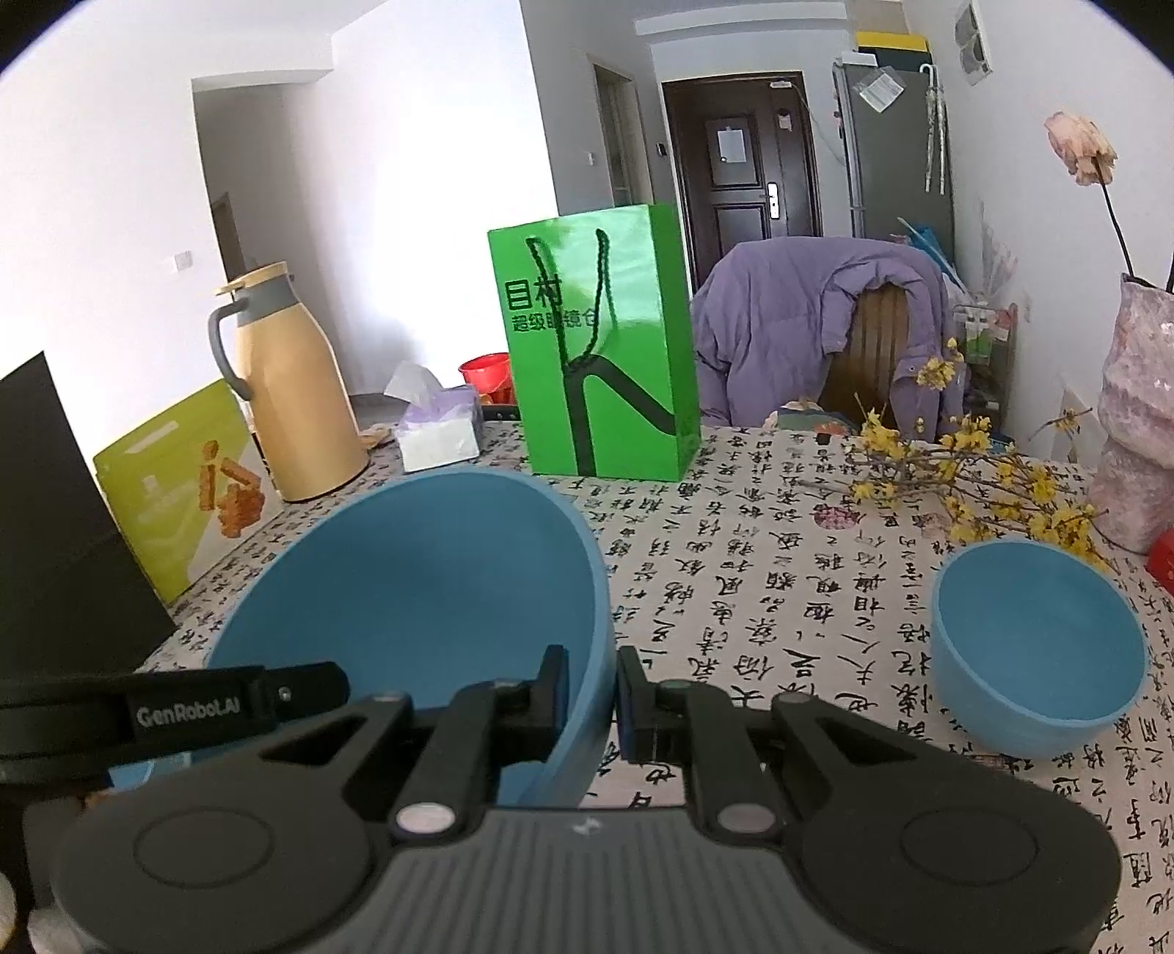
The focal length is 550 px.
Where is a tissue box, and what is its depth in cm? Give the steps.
Location: (437, 429)
Opposite edges: (399, 419), (479, 402)
Span in pixels = √((479 - 399)² + (419 - 402)²) = 82 px
True span ≈ 10.9 cm
Depth = focal length × true span / span in pixels = 550 × 10.9 / 82 = 73.1 cm
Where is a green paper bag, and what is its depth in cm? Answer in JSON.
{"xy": [597, 346], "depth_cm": 52.3}
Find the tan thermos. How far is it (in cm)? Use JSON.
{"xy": [292, 387], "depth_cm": 61.9}
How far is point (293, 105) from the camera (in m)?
2.536
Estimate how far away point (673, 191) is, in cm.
413.6
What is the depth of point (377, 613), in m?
0.195
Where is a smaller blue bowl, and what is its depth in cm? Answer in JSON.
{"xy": [1034, 645], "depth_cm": 27.3}
